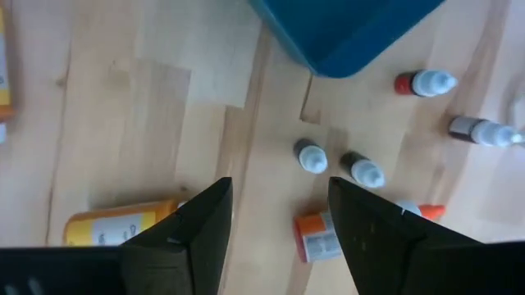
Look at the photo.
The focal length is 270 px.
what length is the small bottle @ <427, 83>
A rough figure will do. 4 cm.
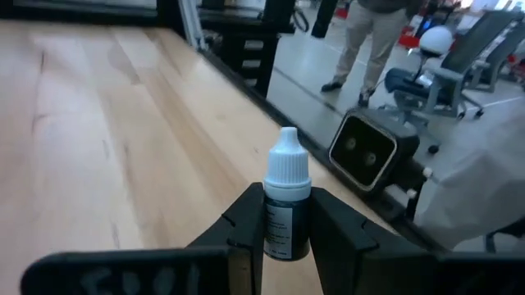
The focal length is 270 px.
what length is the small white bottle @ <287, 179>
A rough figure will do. 5 cm.
